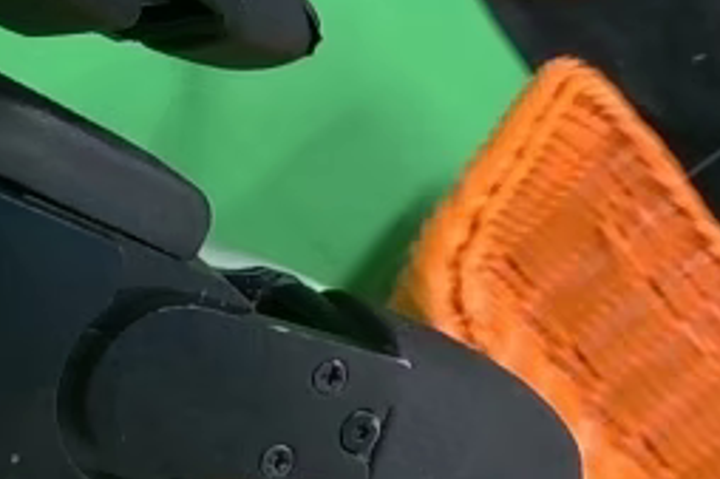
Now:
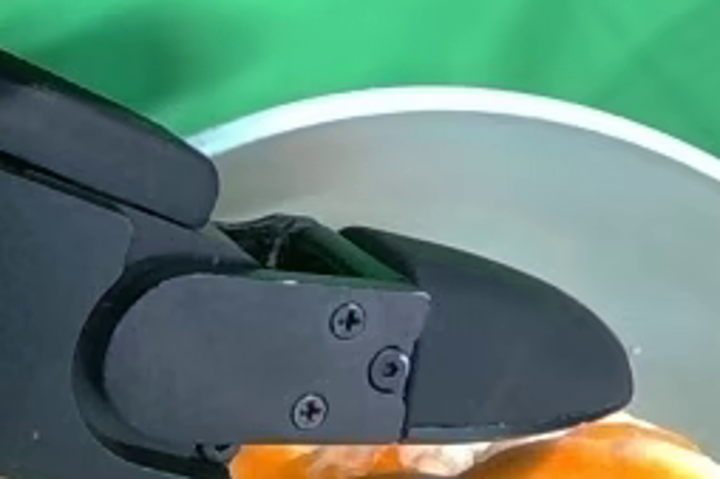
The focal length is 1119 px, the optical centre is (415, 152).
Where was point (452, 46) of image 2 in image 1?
hidden
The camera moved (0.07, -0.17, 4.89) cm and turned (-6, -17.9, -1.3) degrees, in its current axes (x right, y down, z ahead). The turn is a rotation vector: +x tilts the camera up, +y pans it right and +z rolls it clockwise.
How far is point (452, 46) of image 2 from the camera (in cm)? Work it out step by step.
In image 1: hidden, so can't triangulate
Depth by eye ≈ 29.4 cm
